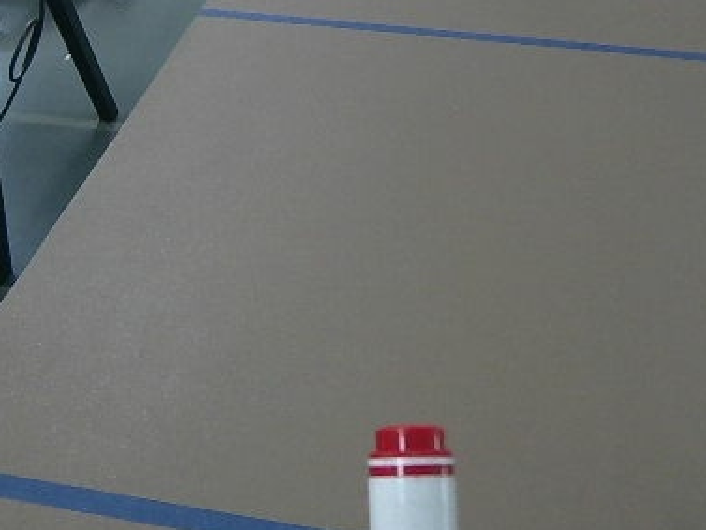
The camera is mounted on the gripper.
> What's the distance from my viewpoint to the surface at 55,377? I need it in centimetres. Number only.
39.8
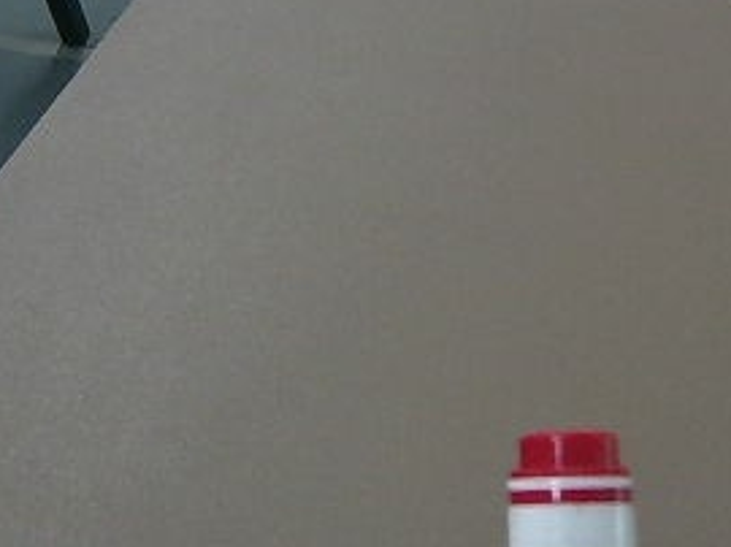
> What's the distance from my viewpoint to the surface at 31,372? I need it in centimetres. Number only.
43.1
